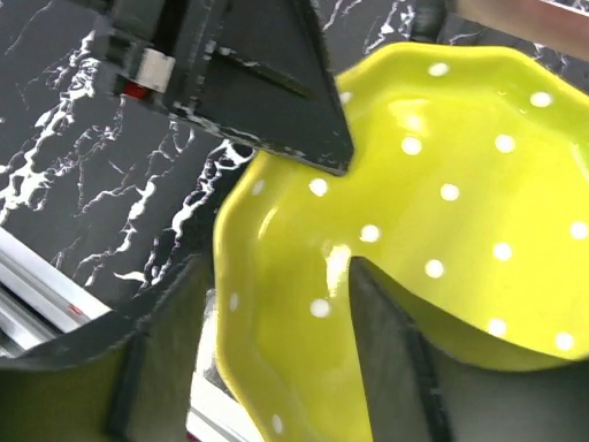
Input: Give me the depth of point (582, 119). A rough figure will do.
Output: Around 18 centimetres.
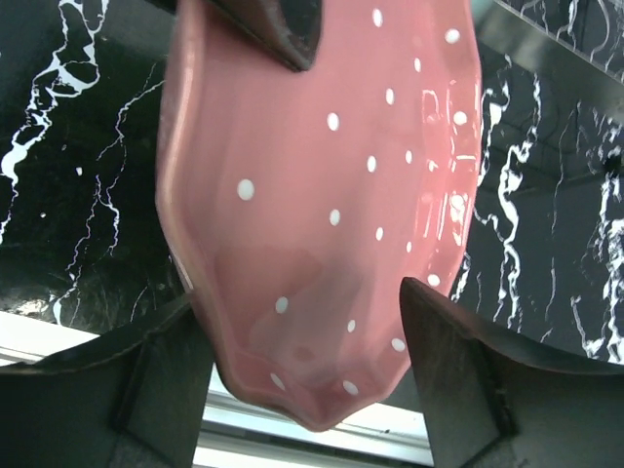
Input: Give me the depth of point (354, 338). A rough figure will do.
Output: Around 16 centimetres.
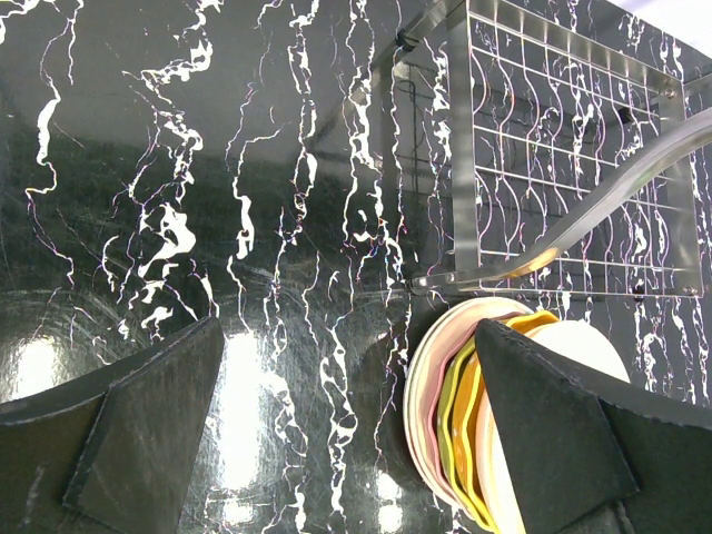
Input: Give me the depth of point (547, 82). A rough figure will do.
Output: Around 55 centimetres.
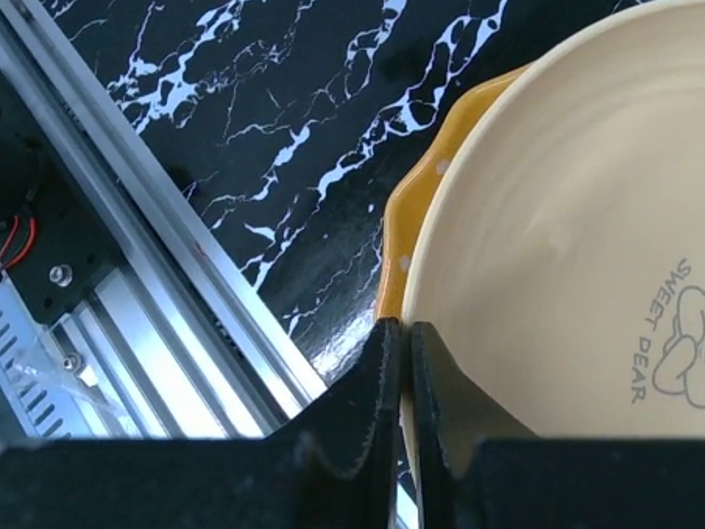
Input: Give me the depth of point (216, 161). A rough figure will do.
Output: Around 38 centimetres.
